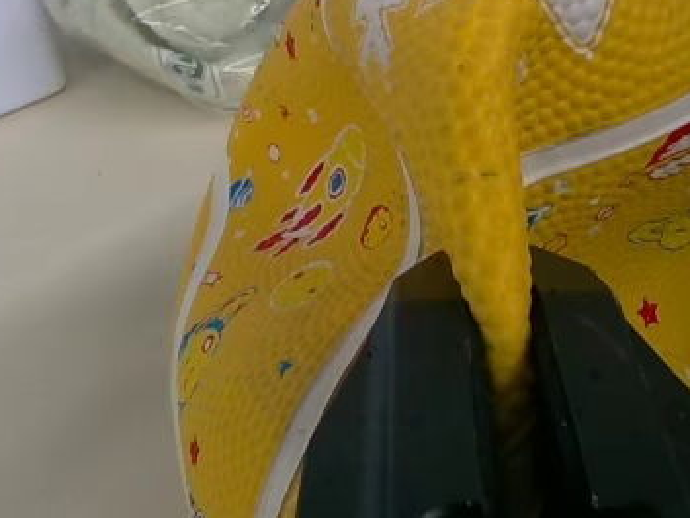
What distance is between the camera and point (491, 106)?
2.99 inches

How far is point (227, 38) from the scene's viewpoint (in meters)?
0.314

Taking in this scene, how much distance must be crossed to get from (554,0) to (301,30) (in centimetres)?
6.5

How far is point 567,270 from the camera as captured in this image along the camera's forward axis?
0.080m

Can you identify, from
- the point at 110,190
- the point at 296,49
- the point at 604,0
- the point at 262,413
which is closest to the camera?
the point at 604,0

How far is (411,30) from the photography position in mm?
86

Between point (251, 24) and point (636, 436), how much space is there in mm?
288

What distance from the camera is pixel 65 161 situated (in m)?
0.318

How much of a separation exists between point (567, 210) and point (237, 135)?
8.2 centimetres

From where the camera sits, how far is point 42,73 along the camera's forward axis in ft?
1.105

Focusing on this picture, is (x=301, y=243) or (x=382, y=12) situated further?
(x=301, y=243)

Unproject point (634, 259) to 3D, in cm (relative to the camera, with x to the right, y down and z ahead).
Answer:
(5.0, 0.0, 13.2)

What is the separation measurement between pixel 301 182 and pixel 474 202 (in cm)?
7.2

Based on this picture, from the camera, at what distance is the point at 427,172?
0.078 m

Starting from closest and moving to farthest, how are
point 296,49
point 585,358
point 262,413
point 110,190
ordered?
point 585,358 < point 262,413 < point 296,49 < point 110,190

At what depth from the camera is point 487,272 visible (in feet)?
0.238

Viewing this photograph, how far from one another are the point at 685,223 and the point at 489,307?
7.4 centimetres

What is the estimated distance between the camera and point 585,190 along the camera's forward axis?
0.106 meters

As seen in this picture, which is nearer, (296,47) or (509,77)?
(509,77)

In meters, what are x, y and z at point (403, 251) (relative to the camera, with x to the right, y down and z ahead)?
(0.008, -0.001, 0.106)

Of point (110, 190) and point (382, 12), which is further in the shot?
point (110, 190)

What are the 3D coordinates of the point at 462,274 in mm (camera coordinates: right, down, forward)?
(11, 1, 74)
